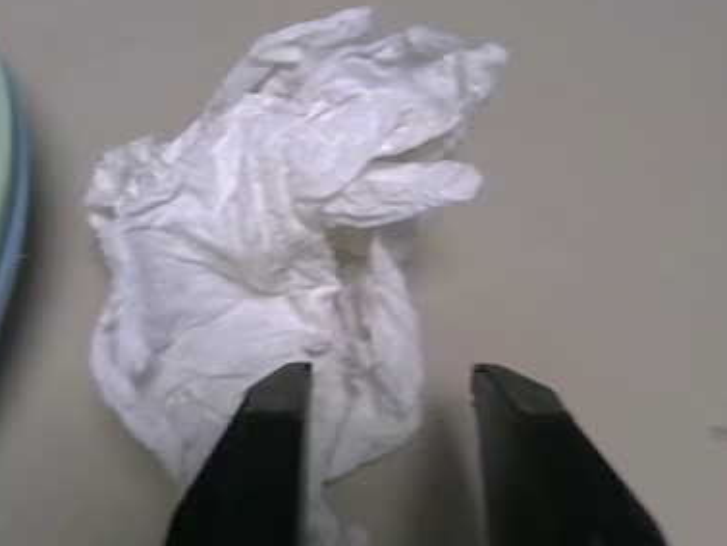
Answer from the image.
Input: Pick the nearer of the surface at column 338, row 367 and the surface at column 388, row 18.
Output: The surface at column 338, row 367, it seems.
Input: Is it more than 20 cm from the camera to the surface at column 68, row 411?
Output: no
Input: How much further from the camera does the surface at column 41, row 41 appear to be than the surface at column 378, row 436? Round it.
Output: Just about 7 cm.
